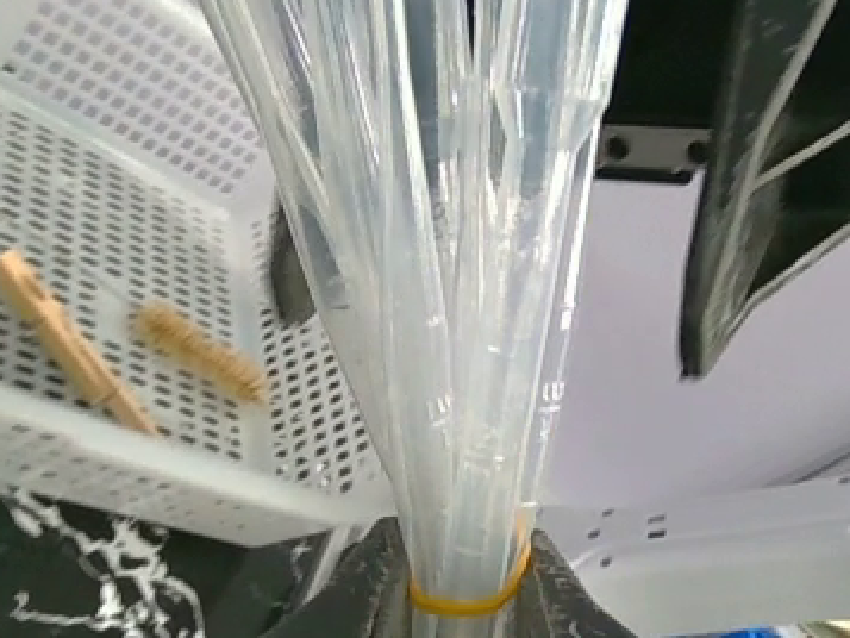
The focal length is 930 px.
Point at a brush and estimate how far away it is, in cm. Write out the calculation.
Location: (158, 322)
Edge pixels: (137, 312), (267, 392)
Span in pixels = √((267 − 137)² + (392 − 312)²) = 153 px
True span ≈ 9.0 cm
Distance from the camera = focal length × true span ÷ span in pixels = 930 × 9.0 ÷ 153 = 54.7 cm
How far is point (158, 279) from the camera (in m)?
0.581
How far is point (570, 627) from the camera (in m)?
0.102
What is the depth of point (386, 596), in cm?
11.1
